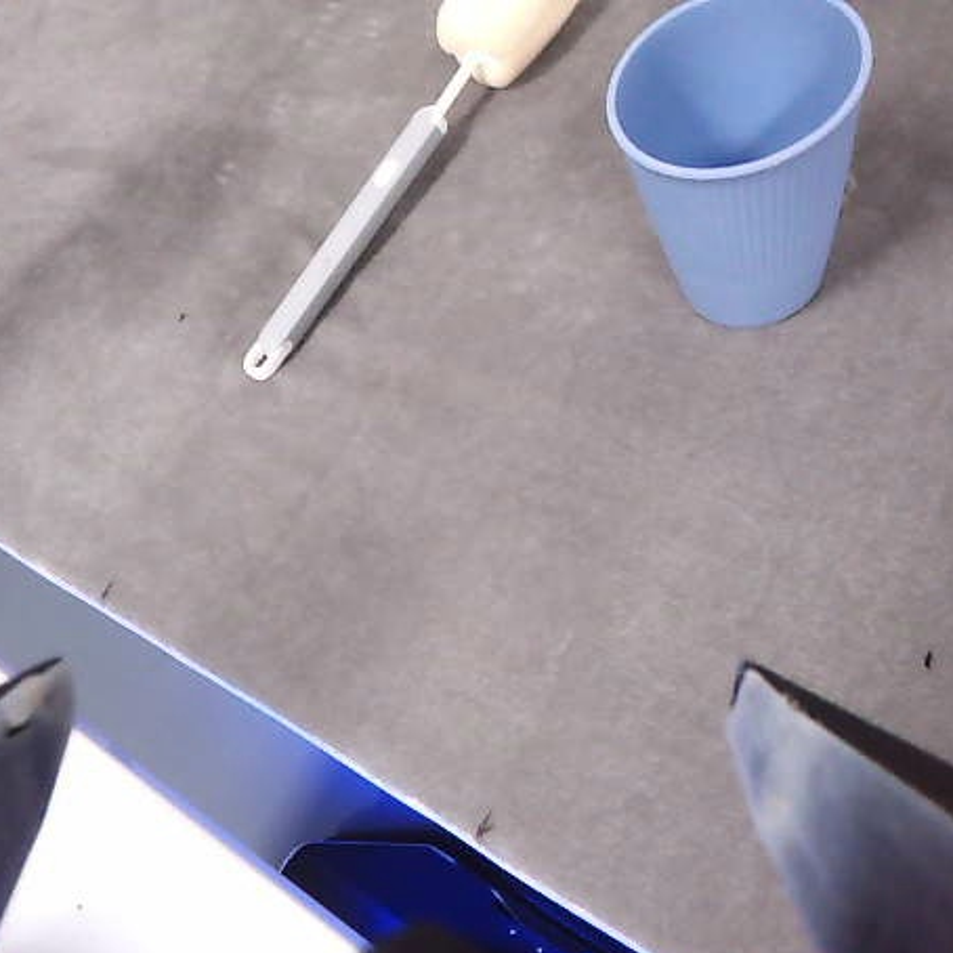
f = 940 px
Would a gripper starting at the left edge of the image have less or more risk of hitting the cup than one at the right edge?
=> less
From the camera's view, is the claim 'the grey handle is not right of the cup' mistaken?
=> no
